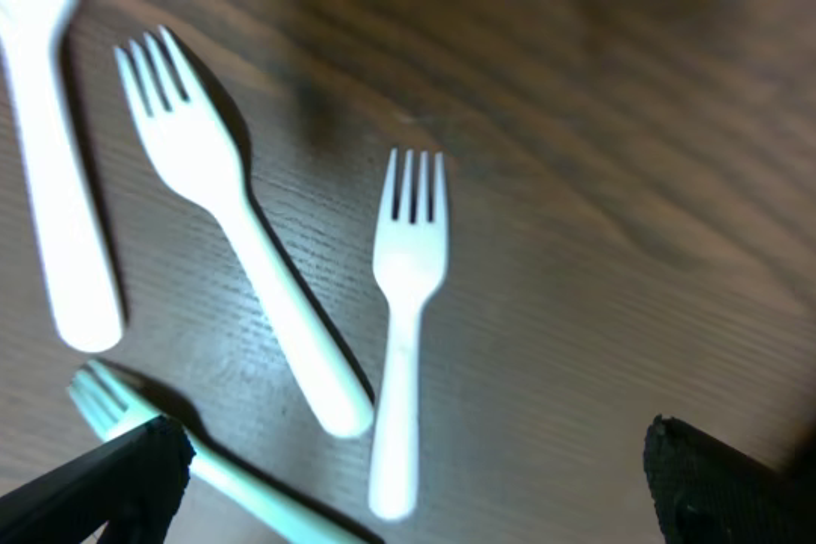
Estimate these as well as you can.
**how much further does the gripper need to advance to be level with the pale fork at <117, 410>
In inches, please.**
Estimated 2.8 in.

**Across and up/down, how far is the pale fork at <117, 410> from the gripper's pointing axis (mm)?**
Move the gripper 111 mm to the left and 56 mm down.

